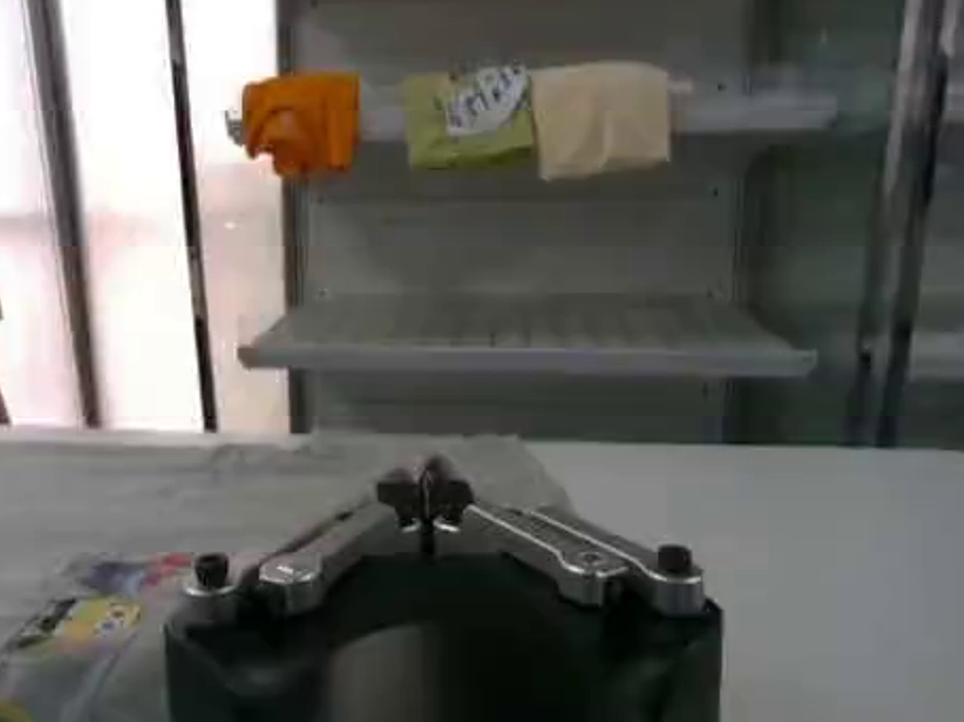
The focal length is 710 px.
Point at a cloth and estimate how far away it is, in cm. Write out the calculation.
Pixel: (599, 102)
Opposite edges: (537, 125), (670, 111)
Size in pixels = √((670 − 537)² + (125 − 111)²) = 134 px
True size ≈ 18.9 cm
Depth = focal length × true size / size in pixels = 710 × 18.9 / 134 = 100.1 cm
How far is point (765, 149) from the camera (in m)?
1.264
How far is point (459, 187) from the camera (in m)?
1.434
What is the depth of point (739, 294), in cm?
136.8
